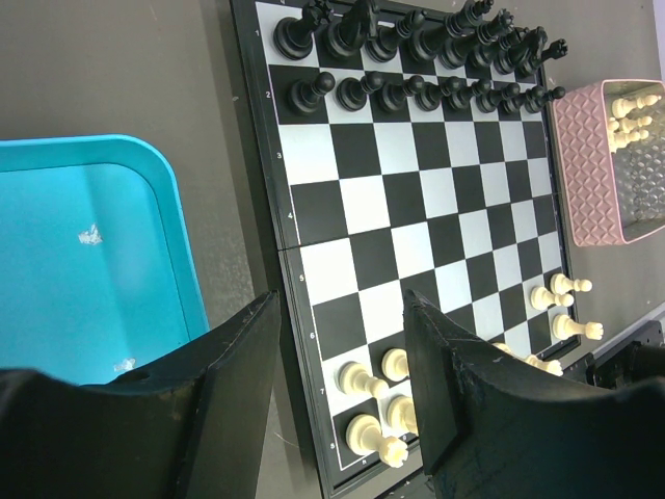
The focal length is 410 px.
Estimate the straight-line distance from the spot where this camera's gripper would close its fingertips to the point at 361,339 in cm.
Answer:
12.1

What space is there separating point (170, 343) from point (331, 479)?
0.129 m

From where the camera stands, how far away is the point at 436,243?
0.303 m

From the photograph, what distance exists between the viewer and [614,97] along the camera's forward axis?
512 millimetres

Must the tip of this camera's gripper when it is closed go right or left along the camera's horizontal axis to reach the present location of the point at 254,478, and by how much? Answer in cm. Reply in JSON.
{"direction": "left", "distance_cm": 2.4}

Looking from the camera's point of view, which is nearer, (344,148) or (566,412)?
(566,412)

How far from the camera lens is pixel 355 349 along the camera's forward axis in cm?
26.0

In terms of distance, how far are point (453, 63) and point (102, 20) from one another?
0.780ft

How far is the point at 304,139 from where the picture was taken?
0.803 ft

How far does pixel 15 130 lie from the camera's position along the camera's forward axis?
7.27 inches

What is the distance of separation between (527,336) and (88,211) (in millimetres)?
350

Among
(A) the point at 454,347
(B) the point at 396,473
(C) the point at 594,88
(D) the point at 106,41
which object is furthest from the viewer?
(C) the point at 594,88

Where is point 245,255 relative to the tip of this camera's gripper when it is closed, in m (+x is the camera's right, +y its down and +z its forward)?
(-0.056, -0.016, 0.094)

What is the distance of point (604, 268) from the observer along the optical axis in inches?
19.44

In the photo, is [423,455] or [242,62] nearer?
[423,455]

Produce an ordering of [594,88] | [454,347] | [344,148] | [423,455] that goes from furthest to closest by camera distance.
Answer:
[594,88]
[344,148]
[423,455]
[454,347]

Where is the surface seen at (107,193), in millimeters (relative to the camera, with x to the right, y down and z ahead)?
(-115, -28, 202)

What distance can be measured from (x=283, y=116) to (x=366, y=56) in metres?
0.081

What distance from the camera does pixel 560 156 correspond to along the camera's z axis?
0.445 m

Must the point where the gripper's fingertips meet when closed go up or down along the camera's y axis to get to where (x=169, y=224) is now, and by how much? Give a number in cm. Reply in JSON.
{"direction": "up", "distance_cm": 3.2}

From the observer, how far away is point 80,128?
19.9cm

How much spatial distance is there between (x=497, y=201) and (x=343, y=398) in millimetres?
210

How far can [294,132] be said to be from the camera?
0.790 feet

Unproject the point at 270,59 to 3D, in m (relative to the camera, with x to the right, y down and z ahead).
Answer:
(-0.039, -0.110, 0.233)

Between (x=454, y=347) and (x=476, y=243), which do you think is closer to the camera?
(x=454, y=347)

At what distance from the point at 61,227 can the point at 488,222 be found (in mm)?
297

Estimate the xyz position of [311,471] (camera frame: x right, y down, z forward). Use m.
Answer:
(-0.017, 0.144, 0.263)
